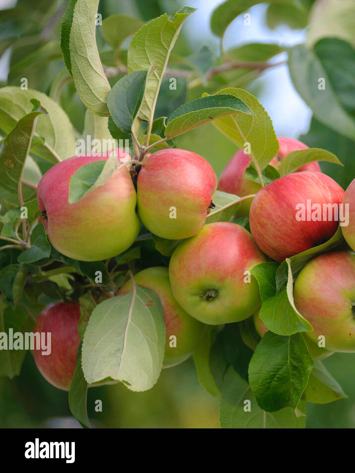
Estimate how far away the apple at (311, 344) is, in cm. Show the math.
Edge pixels: (252, 317), (330, 355)
Physical size ≈ 5.2 cm
Apparent size = √((330 − 252)² + (355 − 317)²) = 87 px
Focal length ≈ 2560 px
Depth = focal length × physical size / apparent size = 2560 × 5.2 / 87 = 153.0 cm
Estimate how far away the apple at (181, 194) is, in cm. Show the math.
Edge pixels: (176, 148), (176, 240)
Physical size ≈ 5.4 cm
Apparent size = 240 − 148 = 92 px
Depth = focal length × physical size / apparent size = 2560 × 5.4 / 92 = 150.3 cm
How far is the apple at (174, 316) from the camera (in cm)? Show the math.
Edge pixels: (138, 272), (189, 357)
Physical size ≈ 6.0 cm
Apparent size = √((189 − 138)² + (357 − 272)²) = 99 px
Depth = focal length × physical size / apparent size = 2560 × 6.0 / 99 = 155.2 cm
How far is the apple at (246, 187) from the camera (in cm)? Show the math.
Edge pixels: (220, 191), (303, 142)
Physical size ≈ 6.0 cm
Apparent size = √((303 − 220)² + (191 − 142)²) = 96 px
Depth = focal length × physical size / apparent size = 2560 × 6.0 / 96 = 160.0 cm
